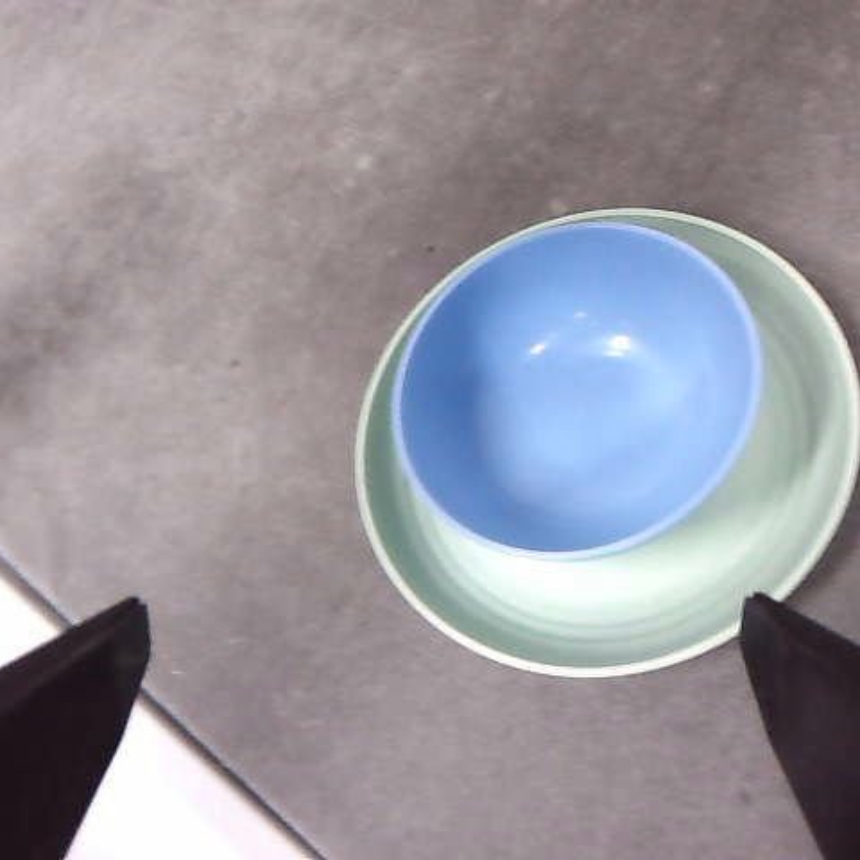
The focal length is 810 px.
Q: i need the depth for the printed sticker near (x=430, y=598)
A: I don't see any printed sticker in this image.
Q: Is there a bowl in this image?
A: Yes
